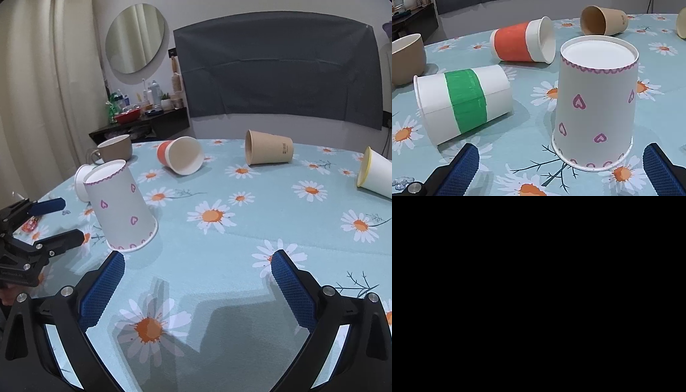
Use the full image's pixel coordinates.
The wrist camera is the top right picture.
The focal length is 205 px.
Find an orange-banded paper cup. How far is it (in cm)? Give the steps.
Location: (524, 41)
Edge pixels: (520, 23), (526, 62)
Apparent size = sqrt((526 - 520)^2 + (62 - 23)^2) = 39 px
True size: about 5.8 cm
Depth = focal length * true size / apparent size = 205 * 5.8 / 39 = 30.5 cm
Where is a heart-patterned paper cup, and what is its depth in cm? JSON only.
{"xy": [595, 104], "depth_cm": 12.8}
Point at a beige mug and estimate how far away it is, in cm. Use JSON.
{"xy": [401, 60], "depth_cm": 25.8}
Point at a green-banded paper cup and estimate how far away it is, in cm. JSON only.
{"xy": [464, 100], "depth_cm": 16.6}
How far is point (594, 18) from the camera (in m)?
0.39
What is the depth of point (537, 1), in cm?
96.4
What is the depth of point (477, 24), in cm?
94.9
